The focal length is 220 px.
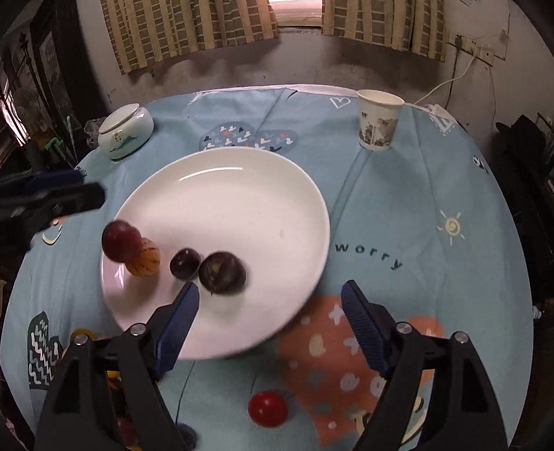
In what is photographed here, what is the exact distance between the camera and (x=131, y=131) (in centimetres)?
34.3

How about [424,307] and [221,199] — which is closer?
[424,307]

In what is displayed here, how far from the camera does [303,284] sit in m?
0.17

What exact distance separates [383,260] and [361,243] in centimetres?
3.0

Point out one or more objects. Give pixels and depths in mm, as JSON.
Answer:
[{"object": "red round fruit", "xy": [267, 409], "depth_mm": 117}, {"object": "blue tablecloth", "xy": [399, 214], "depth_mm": 225}]

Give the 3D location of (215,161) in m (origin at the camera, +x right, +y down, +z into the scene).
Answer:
(-0.082, -0.085, 0.278)

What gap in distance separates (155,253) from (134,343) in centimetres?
15.2

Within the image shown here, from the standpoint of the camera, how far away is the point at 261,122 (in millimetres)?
357

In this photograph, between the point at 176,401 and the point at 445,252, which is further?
the point at 445,252

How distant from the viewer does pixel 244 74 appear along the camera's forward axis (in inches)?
32.95

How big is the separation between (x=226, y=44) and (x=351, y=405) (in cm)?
103.2

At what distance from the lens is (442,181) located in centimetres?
24.3

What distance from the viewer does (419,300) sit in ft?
0.55

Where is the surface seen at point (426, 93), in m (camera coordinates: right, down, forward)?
(0.651, -0.566, 0.661)

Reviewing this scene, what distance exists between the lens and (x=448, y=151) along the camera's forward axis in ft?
0.91

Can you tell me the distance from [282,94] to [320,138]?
0.18 m

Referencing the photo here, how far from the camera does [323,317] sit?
0.578 feet

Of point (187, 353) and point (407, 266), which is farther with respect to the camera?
point (407, 266)
